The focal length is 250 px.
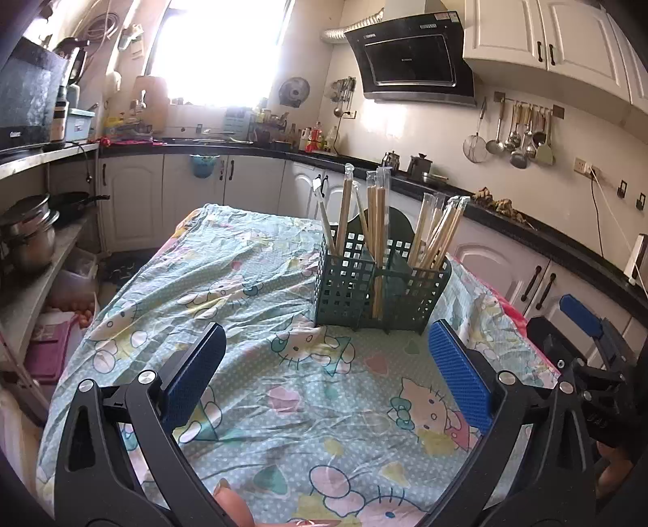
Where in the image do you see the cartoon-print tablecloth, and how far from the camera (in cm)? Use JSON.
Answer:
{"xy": [251, 308], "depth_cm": 33.5}

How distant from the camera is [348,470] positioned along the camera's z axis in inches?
6.03

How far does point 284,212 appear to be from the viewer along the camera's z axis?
1.71m

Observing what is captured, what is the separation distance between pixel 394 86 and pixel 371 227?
1.58m

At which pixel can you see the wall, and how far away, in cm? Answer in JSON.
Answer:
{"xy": [494, 181], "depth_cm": 107.6}

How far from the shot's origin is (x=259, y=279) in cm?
40.6

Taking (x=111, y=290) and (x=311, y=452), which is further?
(x=111, y=290)

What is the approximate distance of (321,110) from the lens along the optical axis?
2082 mm

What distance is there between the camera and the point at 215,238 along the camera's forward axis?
1.687ft

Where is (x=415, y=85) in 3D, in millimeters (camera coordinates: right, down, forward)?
(581, -1095, 1228)

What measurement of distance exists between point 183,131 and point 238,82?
62.9 centimetres

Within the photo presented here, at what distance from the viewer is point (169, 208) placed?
127.8cm

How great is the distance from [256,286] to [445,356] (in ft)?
1.06

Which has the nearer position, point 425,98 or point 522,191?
point 522,191

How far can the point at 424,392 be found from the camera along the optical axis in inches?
9.63

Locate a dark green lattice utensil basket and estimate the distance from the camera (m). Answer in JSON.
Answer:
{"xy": [381, 288], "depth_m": 0.318}

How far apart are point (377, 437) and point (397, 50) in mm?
1803

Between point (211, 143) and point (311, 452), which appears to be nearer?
point (311, 452)

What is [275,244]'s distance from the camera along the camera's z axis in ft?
1.80

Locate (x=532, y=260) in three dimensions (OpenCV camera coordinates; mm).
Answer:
(654, 5, 580)
